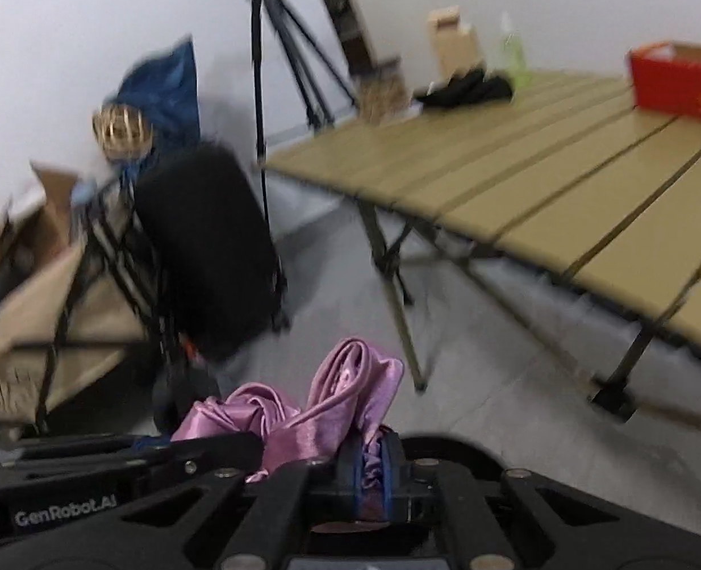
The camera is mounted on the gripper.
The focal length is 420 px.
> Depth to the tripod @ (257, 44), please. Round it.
Its depth is about 99 centimeters.
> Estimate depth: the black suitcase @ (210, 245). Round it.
Estimated at 97 centimeters.
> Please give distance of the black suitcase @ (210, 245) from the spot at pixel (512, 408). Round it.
About 75 centimeters.
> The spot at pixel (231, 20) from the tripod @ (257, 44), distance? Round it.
Estimated: 28 centimeters.
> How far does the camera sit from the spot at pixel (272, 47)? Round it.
I'd say 120 centimeters.
